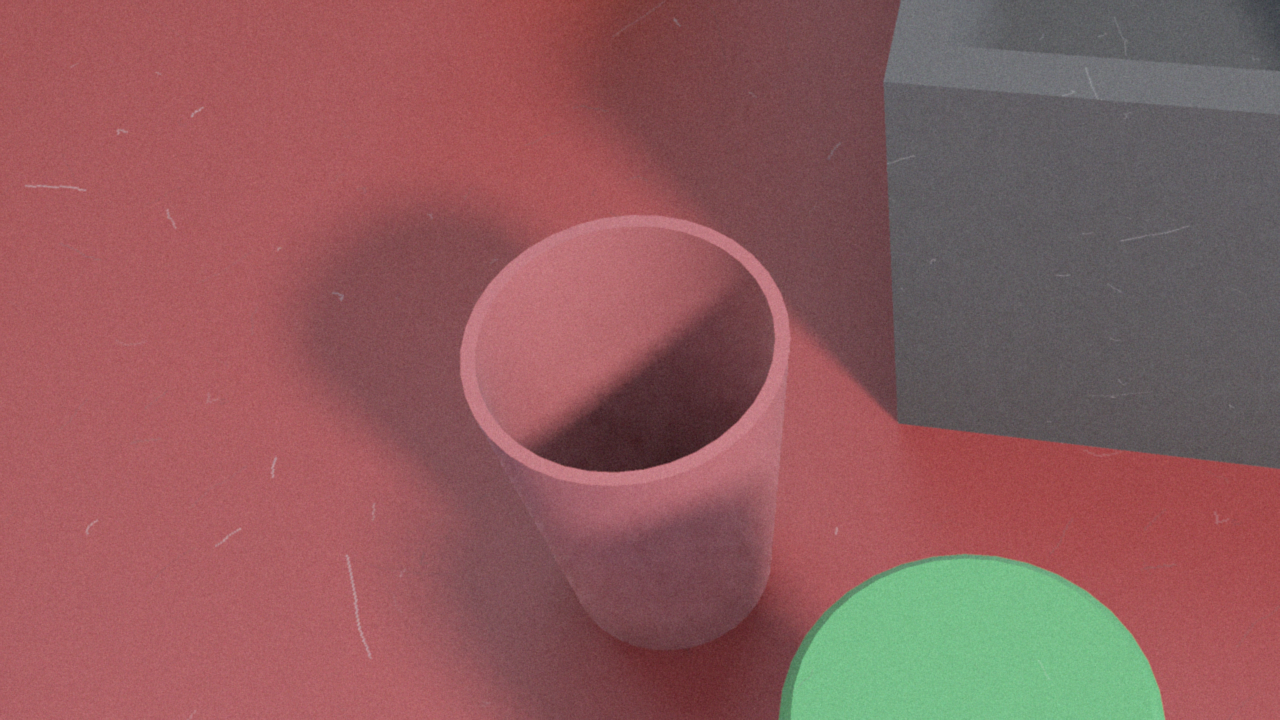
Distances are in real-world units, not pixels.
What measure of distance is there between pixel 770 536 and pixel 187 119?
22.8cm

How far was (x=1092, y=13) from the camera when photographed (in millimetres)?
571

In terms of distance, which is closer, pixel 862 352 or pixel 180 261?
pixel 862 352

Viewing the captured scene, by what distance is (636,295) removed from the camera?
45.4 centimetres

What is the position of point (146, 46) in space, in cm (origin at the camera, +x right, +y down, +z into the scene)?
(-14.3, -9.1, 61.3)

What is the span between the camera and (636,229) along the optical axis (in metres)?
0.439

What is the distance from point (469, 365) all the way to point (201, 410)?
135mm

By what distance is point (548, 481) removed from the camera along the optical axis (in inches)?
16.09

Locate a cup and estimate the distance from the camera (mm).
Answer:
(635, 393), 477 mm

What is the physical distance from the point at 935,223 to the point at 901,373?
5.7cm

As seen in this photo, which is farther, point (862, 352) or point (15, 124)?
point (15, 124)

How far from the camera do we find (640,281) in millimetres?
451

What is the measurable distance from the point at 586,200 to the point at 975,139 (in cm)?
16.3

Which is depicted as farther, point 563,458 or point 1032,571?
point 563,458

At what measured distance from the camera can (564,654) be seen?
48.1 centimetres

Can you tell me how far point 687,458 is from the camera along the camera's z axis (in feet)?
1.325

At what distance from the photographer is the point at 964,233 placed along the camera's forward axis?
44.1 cm

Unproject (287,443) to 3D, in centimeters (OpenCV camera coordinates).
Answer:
(-8.8, 2.1, 52.4)
